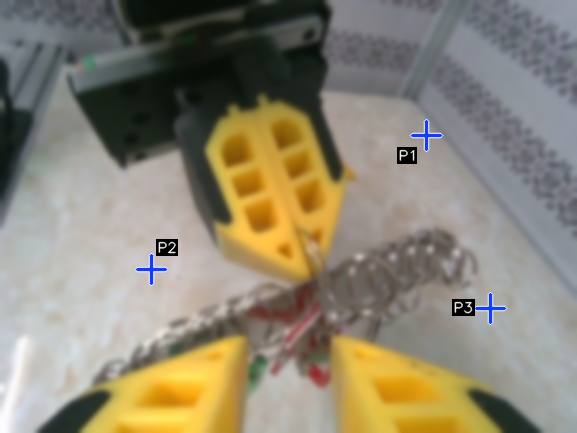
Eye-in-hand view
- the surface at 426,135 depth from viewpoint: 0.72m
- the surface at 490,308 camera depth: 0.45m
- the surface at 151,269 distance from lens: 0.37m
